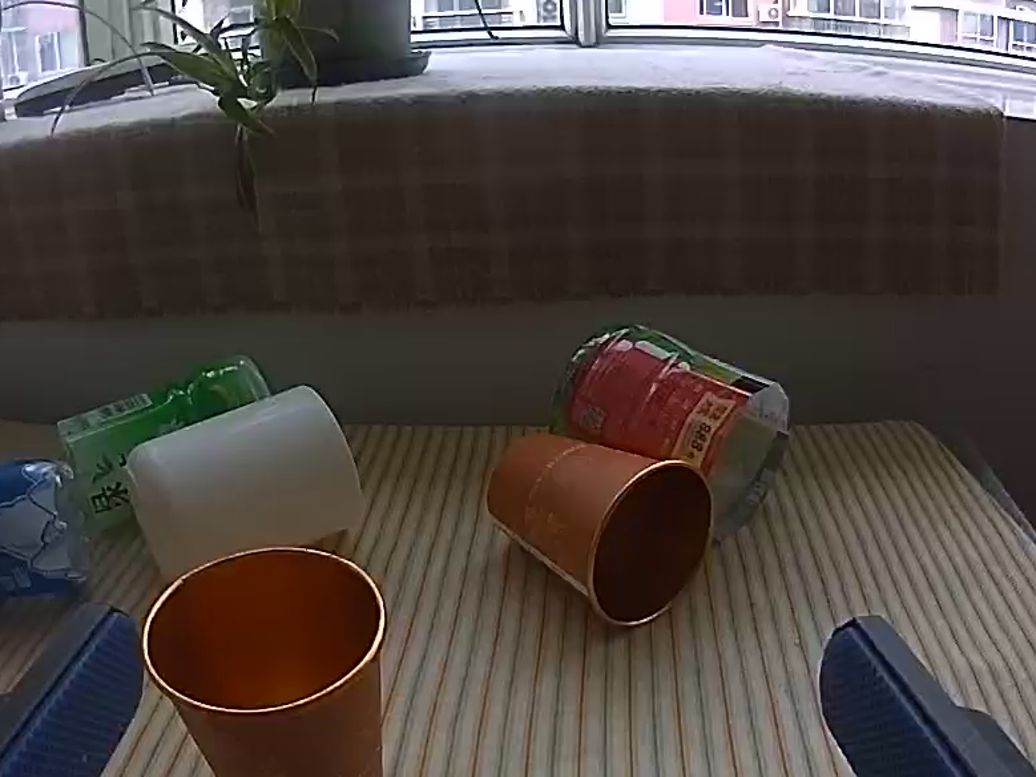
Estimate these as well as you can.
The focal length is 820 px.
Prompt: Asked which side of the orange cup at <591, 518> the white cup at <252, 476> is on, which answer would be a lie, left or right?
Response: right

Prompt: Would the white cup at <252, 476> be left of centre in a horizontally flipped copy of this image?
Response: no

